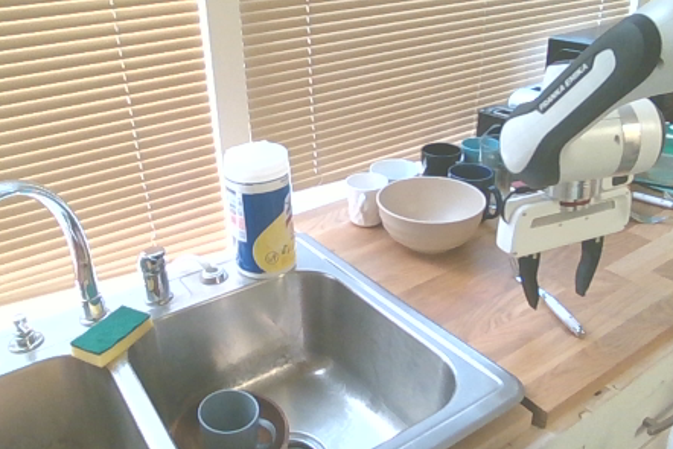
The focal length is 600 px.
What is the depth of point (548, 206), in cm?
79.4
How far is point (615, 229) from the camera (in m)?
0.843
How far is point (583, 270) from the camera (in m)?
0.870
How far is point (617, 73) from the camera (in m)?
0.530
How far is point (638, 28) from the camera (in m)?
0.510
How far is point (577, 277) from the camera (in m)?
0.885
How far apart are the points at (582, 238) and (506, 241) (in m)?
0.120
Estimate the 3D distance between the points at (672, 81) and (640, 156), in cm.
17.1
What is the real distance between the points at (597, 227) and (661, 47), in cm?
39.2
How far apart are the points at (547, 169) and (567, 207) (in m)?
0.171
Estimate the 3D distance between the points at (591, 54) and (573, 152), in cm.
12.9
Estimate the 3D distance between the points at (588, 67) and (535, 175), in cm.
14.4
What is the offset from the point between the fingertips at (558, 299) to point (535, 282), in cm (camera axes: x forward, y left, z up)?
-3.8, 4.9, 3.1
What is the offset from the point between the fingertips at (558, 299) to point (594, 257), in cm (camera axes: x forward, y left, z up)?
-1.9, -4.4, 6.2
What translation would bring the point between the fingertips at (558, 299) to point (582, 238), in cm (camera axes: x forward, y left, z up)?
-4.7, -1.3, 9.3
